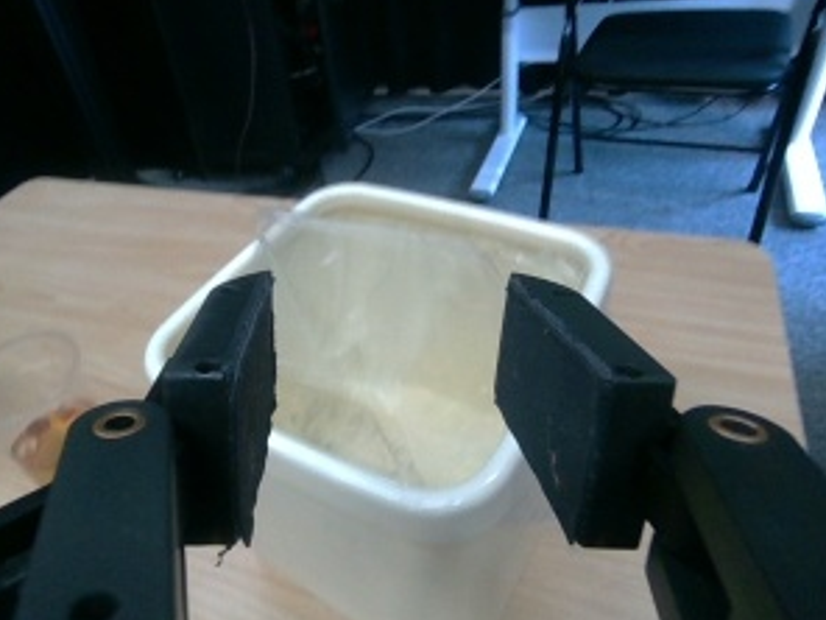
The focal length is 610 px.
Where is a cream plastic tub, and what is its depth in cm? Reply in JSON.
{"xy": [442, 559], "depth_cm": 20.5}
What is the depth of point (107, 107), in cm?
163.2
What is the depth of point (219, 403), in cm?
7.3
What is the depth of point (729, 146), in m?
1.652
